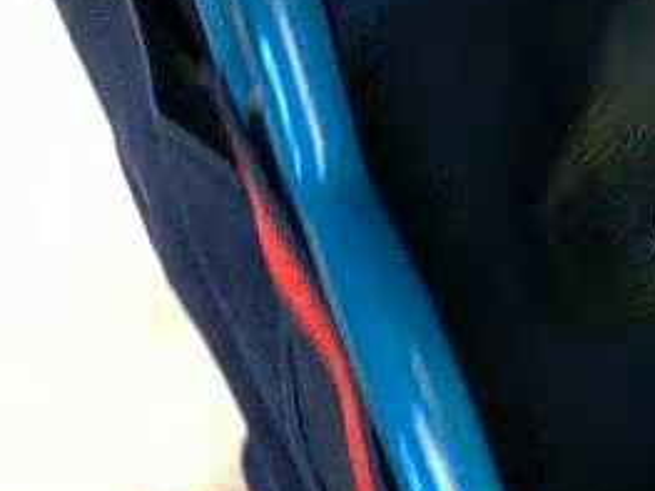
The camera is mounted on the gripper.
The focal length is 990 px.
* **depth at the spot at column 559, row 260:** 95 millimetres
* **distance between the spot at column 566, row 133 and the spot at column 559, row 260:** 12 millimetres
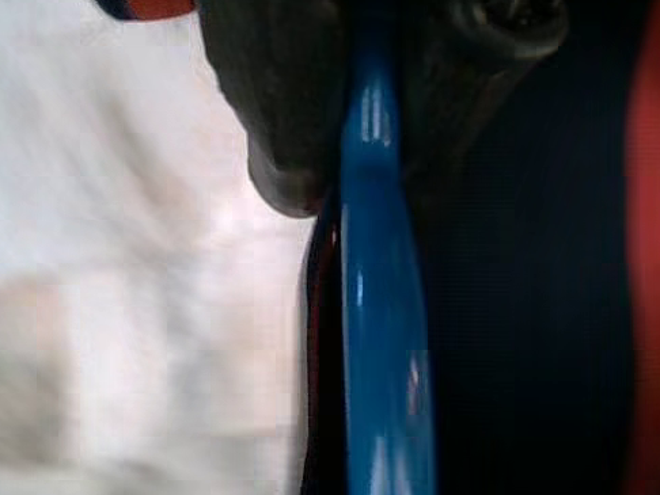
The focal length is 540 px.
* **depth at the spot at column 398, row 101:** 63 millimetres
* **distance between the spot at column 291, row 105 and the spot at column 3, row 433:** 1017 millimetres
